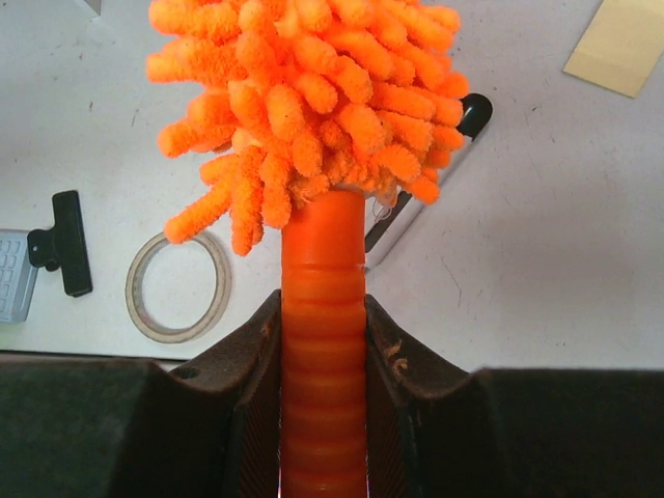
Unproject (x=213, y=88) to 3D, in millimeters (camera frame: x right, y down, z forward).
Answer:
(-30, -42, 105)

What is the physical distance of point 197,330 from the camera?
31.7cm

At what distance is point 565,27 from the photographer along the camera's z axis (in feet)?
0.988

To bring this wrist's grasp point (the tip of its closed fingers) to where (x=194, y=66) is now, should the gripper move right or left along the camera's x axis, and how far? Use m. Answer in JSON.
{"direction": "left", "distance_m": 0.032}

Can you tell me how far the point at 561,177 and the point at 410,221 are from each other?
0.107m

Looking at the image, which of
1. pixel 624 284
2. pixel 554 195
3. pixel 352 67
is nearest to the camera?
pixel 352 67

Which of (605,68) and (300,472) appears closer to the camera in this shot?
(300,472)

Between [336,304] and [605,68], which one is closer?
[336,304]

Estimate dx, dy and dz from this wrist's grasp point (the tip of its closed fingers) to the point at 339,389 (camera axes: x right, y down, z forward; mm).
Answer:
(4, 19, -40)

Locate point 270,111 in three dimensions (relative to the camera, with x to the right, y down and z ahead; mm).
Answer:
(-15, -34, 99)

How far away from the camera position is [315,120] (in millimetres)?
103

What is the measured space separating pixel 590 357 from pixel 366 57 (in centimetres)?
24.5

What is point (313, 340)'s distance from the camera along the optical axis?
0.111 m

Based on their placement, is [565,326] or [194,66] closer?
[194,66]

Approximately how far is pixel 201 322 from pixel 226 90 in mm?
244

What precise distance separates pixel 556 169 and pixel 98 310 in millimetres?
379

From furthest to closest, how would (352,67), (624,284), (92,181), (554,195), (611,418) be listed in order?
(92,181), (554,195), (624,284), (352,67), (611,418)

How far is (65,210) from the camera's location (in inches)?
14.63

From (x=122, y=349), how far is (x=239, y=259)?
124 mm

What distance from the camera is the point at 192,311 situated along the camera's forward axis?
1.077ft

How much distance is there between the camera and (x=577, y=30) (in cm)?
29.9

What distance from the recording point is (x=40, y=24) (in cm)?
44.1

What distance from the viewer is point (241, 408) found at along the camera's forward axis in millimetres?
61

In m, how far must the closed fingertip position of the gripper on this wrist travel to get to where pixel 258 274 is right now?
0.181

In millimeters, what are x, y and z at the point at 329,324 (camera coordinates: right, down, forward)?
(0, 19, 111)

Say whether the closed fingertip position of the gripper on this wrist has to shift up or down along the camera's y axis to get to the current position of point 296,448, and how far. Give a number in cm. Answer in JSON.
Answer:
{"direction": "down", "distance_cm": 3.5}

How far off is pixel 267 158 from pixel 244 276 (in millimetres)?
230
